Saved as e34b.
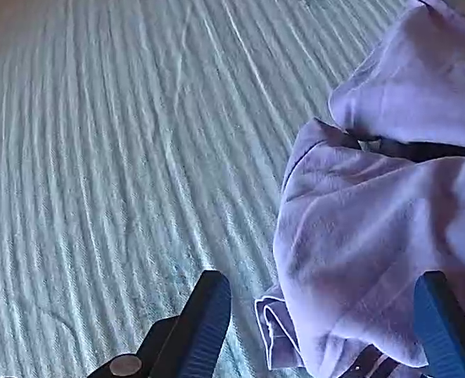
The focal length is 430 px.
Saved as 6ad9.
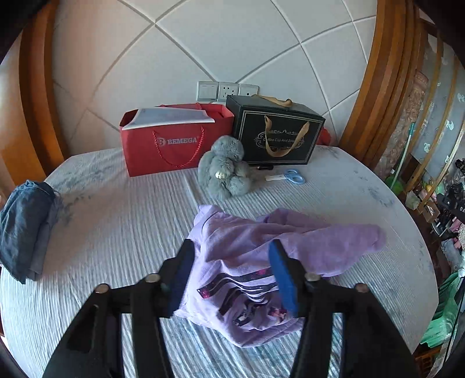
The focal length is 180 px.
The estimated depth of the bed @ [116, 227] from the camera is 308 millimeters.
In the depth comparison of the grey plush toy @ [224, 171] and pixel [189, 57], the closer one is the grey plush toy @ [224, 171].
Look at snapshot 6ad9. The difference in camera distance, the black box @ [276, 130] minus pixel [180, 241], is 123 millimeters.
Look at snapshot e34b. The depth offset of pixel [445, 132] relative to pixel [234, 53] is -94 millimeters.
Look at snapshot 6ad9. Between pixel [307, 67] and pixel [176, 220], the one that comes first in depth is pixel [176, 220].
